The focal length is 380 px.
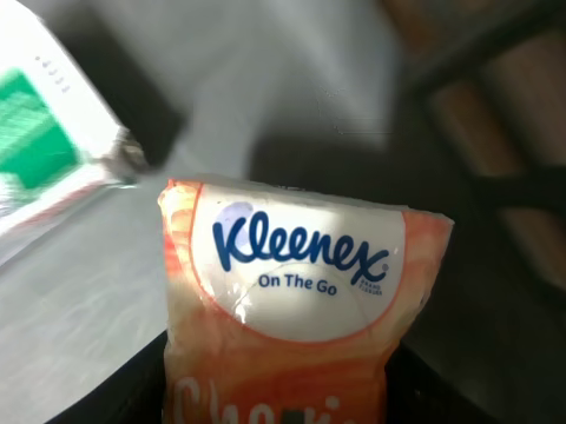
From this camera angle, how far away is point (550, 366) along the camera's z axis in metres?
0.115

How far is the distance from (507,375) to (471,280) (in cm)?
3.1

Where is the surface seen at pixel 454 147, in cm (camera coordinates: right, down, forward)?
(4.7, -1.8, 10.5)

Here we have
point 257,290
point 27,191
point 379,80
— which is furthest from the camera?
point 379,80

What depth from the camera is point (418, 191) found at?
11.4cm

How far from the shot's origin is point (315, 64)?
0.360 ft

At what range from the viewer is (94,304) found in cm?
11.2

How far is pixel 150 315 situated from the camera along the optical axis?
0.113 meters

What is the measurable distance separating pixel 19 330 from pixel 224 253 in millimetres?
91

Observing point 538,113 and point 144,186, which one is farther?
point 144,186

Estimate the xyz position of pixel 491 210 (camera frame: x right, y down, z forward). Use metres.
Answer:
(0.058, 0.000, 0.108)

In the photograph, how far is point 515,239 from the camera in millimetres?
106

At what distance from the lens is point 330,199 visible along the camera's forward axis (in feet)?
0.215

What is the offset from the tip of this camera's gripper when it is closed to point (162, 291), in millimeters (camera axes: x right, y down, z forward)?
(-32, -10, 17)

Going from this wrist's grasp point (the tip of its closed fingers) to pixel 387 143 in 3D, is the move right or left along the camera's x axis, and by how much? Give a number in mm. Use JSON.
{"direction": "right", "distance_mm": 34}

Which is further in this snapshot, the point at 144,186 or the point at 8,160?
the point at 144,186

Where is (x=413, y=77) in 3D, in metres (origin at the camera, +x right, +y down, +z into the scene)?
(0.035, -0.036, 0.103)

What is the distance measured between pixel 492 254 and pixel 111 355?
0.383 feet

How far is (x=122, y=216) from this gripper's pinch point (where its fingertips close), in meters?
0.057

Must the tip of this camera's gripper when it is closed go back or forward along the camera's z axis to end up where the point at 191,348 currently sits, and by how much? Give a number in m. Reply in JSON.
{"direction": "back", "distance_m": 0.030}

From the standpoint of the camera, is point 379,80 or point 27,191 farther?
point 379,80

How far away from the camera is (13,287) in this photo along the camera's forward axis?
0.111m

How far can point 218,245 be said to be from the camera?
6.2cm

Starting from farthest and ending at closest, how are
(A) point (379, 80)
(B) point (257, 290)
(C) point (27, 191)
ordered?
(A) point (379, 80) > (C) point (27, 191) > (B) point (257, 290)

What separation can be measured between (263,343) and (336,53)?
0.271ft

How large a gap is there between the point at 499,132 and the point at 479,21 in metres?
0.026

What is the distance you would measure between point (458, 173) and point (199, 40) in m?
0.083
